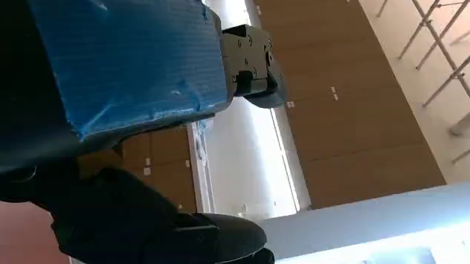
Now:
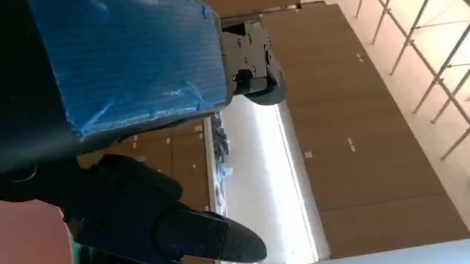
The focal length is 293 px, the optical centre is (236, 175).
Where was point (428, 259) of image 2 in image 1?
[404, 206]
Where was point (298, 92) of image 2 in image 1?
[280, 37]
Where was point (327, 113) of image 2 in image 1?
[310, 59]
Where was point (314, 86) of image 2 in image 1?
[297, 30]
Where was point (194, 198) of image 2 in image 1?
[175, 153]
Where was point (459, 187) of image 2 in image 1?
[437, 135]
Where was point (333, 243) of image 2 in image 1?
[313, 189]
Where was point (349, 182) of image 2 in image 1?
[332, 132]
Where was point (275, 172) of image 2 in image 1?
[257, 124]
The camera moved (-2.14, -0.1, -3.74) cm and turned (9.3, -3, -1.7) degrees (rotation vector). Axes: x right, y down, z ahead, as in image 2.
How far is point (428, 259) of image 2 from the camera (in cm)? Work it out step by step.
In image 1: (404, 206)
Lens distortion: small
Without the rotation = (404, 206) rotated by (-9.3, 3, 1.7) degrees = (429, 263)
Disparity in y = 263 - 259 = 4 px, too small to triangulate
Depth: about 101.2 cm
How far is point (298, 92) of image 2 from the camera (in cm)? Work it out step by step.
In image 1: (280, 37)
Lens distortion: small
Without the rotation = (280, 37) rotated by (-9.3, 3, 1.7) degrees = (296, 92)
Disparity in x = 296 - 298 = -2 px, too small to triangulate
Depth: about 247.4 cm
